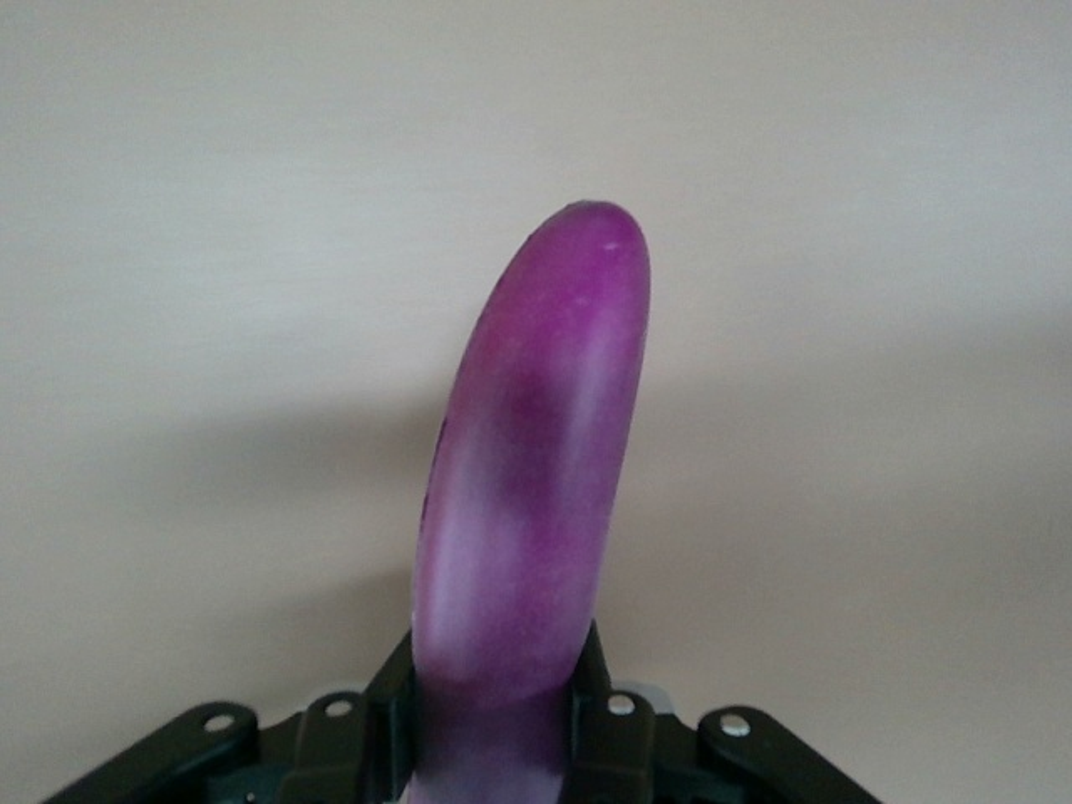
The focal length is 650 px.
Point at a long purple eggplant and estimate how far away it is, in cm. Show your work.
Position in the image: (526, 464)
Opposite edges: (427, 487), (608, 522)
Apparent size = √((608 - 427)² + (522 - 487)²) = 184 px
Actual size ≈ 3.3 cm
Depth = focal length × actual size / apparent size = 650 × 3.3 / 184 = 11.7 cm
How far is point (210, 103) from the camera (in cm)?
19.7
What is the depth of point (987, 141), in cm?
25.4
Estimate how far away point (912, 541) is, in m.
0.260
